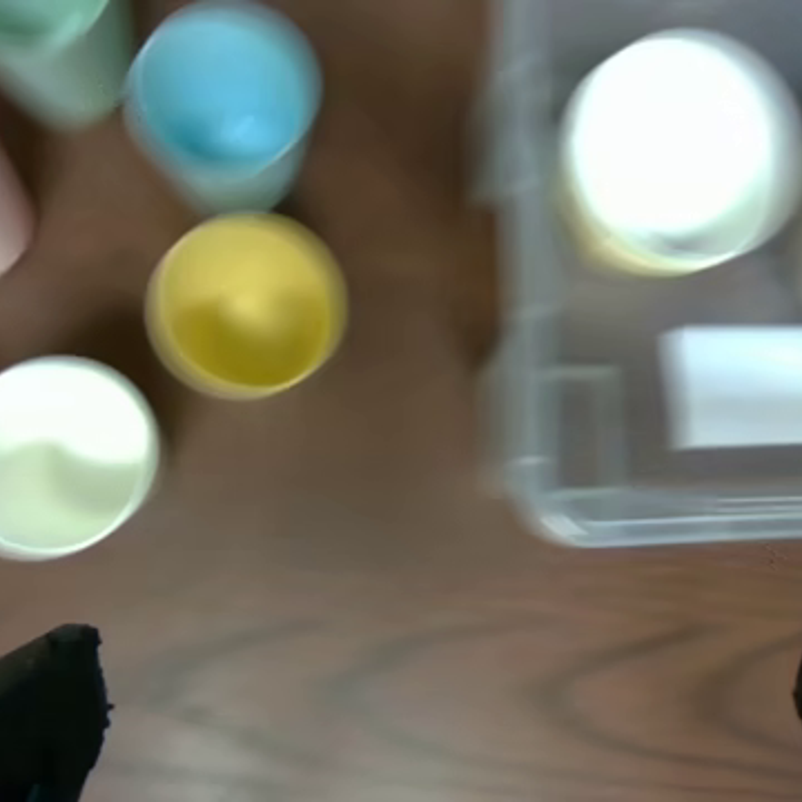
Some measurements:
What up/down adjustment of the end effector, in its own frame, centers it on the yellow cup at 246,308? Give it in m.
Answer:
down by 0.051m
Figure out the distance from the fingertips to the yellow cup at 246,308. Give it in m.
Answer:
0.313m
